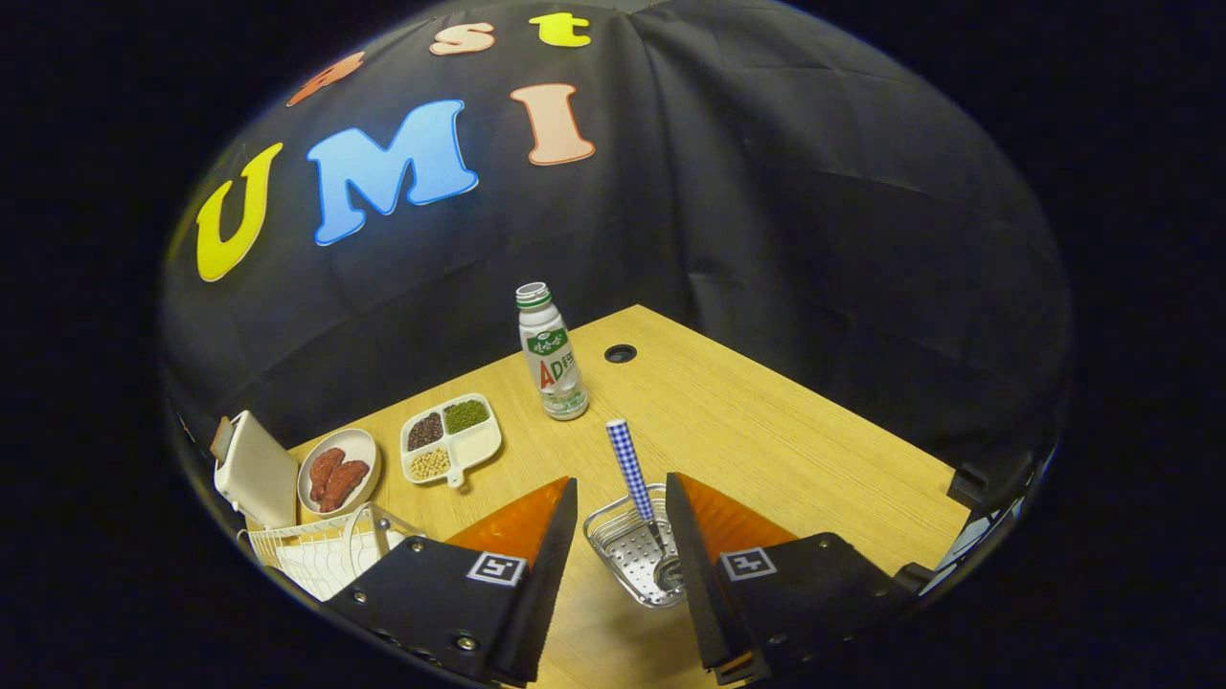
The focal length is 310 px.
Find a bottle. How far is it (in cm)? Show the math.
Position in the image: (556, 374)
Edge pixels: (526, 358), (570, 344)
Apparent size = √((570 - 526)² + (358 - 344)²) = 46 px
Physical size ≈ 5.2 cm
Depth = focal length × physical size / apparent size = 310 × 5.2 / 46 = 35.0 cm
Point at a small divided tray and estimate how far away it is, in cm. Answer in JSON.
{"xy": [470, 446], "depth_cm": 35.4}
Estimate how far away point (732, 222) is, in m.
0.675
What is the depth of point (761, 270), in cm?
69.1
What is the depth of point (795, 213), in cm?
56.6
